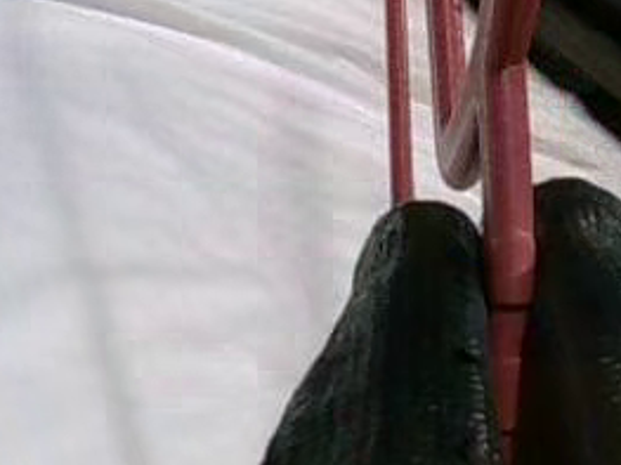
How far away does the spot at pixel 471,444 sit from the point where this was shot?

6.3 centimetres

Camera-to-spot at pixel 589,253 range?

7.7 centimetres

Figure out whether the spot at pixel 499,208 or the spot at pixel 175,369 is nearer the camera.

The spot at pixel 499,208

